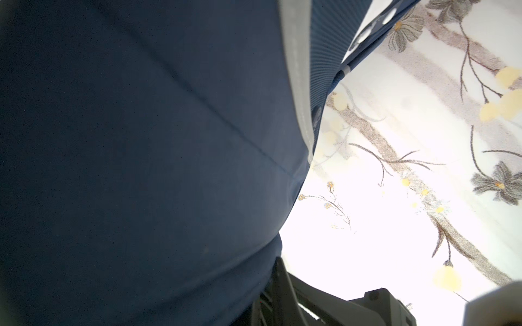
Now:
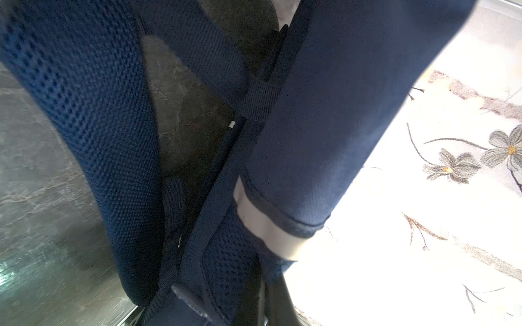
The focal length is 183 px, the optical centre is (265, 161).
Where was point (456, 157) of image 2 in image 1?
[513, 174]
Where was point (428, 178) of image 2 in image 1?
[476, 189]
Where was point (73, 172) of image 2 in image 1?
out of view
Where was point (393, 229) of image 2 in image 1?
[420, 235]
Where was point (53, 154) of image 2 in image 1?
out of view
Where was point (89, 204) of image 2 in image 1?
out of view
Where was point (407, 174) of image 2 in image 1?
[454, 180]
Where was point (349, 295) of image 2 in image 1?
[348, 295]
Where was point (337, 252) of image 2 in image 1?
[350, 246]
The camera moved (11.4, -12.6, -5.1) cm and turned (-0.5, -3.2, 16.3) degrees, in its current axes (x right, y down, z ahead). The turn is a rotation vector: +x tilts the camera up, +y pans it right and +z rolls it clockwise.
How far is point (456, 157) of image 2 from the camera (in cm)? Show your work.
Match in image 1: (513, 174)
Lens distortion: small
Corrected for the turn = (513, 174) rotated by (0.5, 3.2, -16.3) degrees = (537, 96)
Shift in x = 537 - 456 = 81 px
Pixels from centre = 537 - 265 = 272 px
Depth = (focal length * move right - pixels from centre * move ahead) / shift = (183 * 11.4 - 272 * (-5.1)) / 81 = (2086.2 - (-1387.2)) / 81 = 3473.4 / 81 = 42.9 cm
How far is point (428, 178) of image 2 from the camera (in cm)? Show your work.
Match in image 1: (476, 189)
Lens distortion: small
Corrected for the turn = (476, 189) rotated by (0.5, 3.2, -16.3) degrees = (501, 123)
Shift in x = 501 - 428 = 73 px
Pixels from centre = 501 - 265 = 236 px
Depth = (focal length * move right - pixels from centre * move ahead) / shift = (183 * 11.4 - 236 * (-5.1)) / 73 = (2086.2 - (-1203.6)) / 73 = 3289.8 / 73 = 45.1 cm
